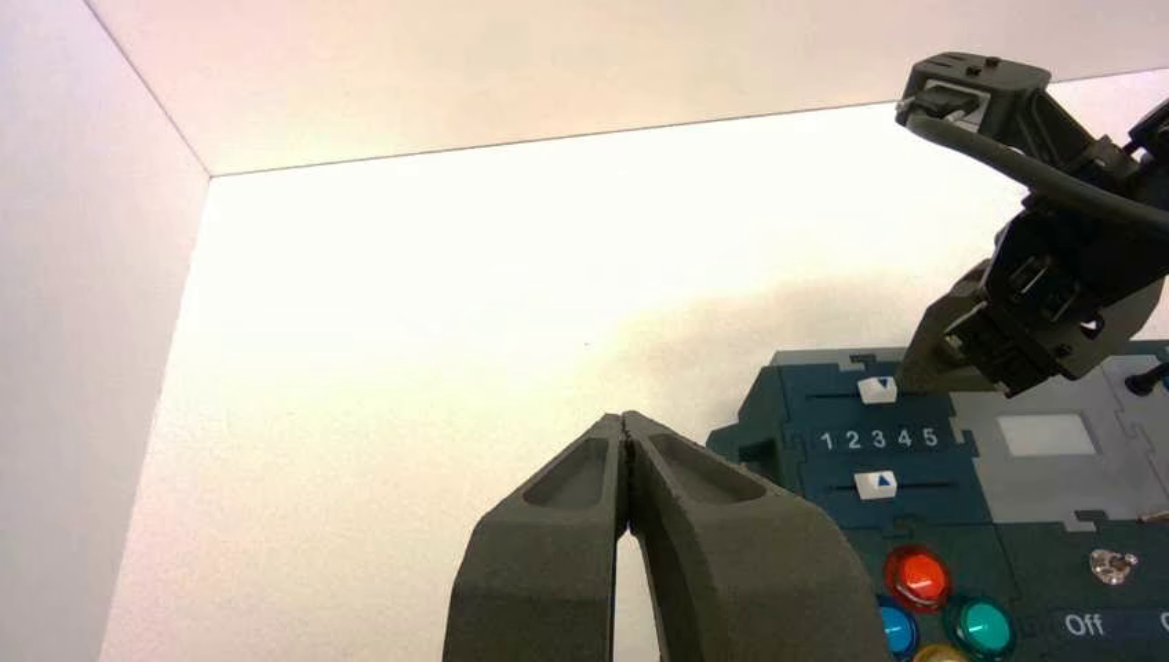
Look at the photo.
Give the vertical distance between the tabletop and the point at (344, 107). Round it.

7 cm.

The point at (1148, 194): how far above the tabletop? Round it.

25 cm.

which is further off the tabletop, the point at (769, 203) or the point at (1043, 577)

The point at (1043, 577).

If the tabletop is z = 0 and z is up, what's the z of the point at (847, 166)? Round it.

0 cm.

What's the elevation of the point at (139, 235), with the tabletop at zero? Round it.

7 cm.

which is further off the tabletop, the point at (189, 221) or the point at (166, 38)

The point at (166, 38).

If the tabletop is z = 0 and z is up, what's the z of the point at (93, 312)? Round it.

8 cm.

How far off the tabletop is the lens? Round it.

42 cm.

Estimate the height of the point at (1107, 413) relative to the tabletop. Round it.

9 cm.

